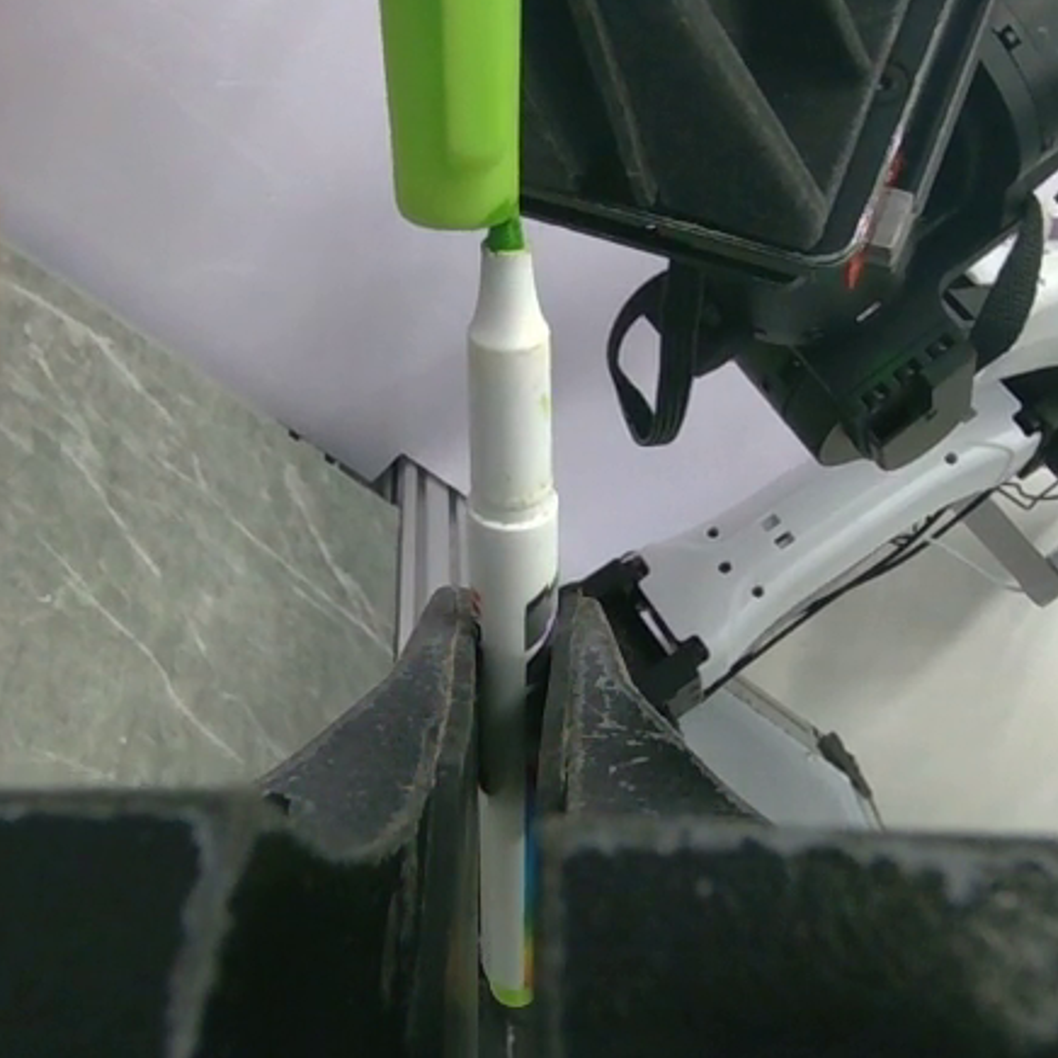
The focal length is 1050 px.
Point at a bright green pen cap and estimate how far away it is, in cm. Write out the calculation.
Location: (445, 110)
Endpoints: (387, 66), (518, 66)
Apparent span = 518 - 387 = 131 px
Actual span ~ 1.0 cm
Distance = focal length * actual span / apparent span = 1050 * 1.0 / 131 = 8.0 cm
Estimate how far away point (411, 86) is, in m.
0.083
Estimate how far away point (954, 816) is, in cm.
136.1
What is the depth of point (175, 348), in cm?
69.4
